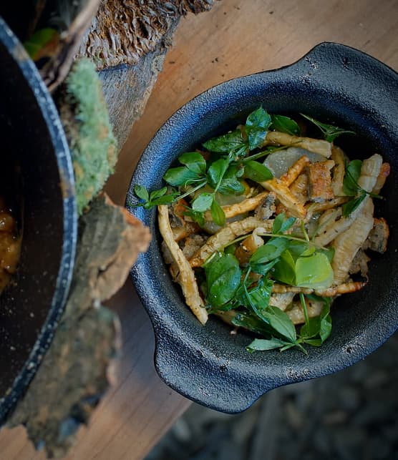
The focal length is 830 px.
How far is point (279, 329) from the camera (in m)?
0.482
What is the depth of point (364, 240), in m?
0.496
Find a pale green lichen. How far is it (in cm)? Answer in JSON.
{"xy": [88, 131], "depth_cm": 38.4}
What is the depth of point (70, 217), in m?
0.368
